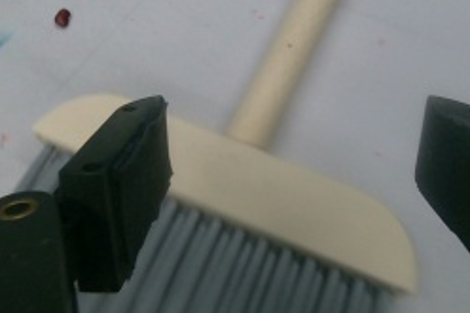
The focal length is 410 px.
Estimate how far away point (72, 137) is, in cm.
19.0
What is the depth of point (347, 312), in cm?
15.9
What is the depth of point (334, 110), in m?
0.211
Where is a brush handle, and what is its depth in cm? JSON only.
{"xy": [256, 116], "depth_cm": 20.2}
